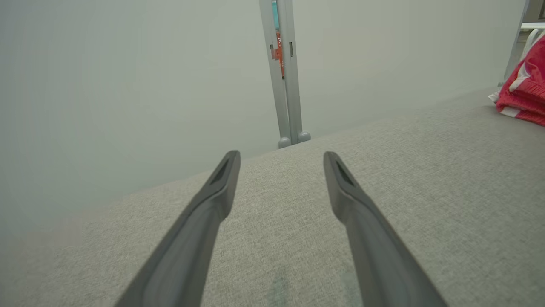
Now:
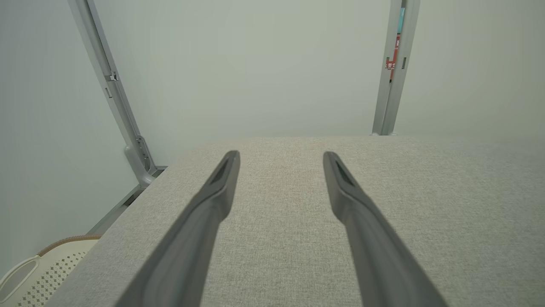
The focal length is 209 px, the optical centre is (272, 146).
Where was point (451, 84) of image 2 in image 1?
[345, 65]
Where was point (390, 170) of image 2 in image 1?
[302, 230]
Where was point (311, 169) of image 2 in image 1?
hidden
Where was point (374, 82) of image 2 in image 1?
[264, 78]
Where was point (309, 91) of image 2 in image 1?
[186, 104]
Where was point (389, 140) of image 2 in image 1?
[293, 156]
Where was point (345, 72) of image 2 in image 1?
[226, 72]
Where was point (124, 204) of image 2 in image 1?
out of view
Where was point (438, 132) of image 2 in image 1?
[346, 120]
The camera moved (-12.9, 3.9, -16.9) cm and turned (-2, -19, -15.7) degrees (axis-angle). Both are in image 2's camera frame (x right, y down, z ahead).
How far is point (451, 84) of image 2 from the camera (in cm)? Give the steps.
Same point in image 1: (345, 65)
Lens distortion: too large to triangulate
Depth ≈ 65.6 cm
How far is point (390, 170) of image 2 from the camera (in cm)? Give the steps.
Same point in image 1: (302, 230)
Lens distortion: small
Corrected for the turn = (302, 230) rotated by (2, 19, 15.7) degrees = (351, 244)
Parallax in y = 244 − 170 = 74 px
Pixels from centre = 244 − 146 = 98 px
Depth = (focal length × move down − pixels from centre × move ahead) / parallax = (209 × 3.9 − 98 × (-16.9)) / 74 = (815.1 − (-1656.2)) / 74 = 2471.3 / 74 = 33.4 cm
